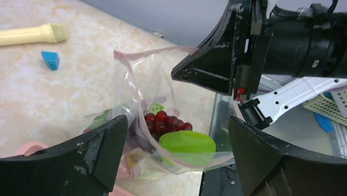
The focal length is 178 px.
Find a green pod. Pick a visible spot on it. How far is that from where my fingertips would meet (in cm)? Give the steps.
Where the fingertips would meet: pixel (176, 120), depth: about 14.9 cm
Green pod: pixel (188, 146), depth: about 24.8 cm
Ahead = object depth - fingertip depth = 24.8 - 14.9 = 9.9 cm
Right of the fingertips: about 1.6 cm
Down from the fingertips: about 4.8 cm
Straight-line distance = sqrt(ahead^2 + right^2 + down^2) = sqrt(9.9^2 + 1.6^2 + 4.8^2) = 11.1 cm
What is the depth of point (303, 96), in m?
0.36
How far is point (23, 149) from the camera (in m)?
0.27
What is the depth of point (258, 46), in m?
0.14
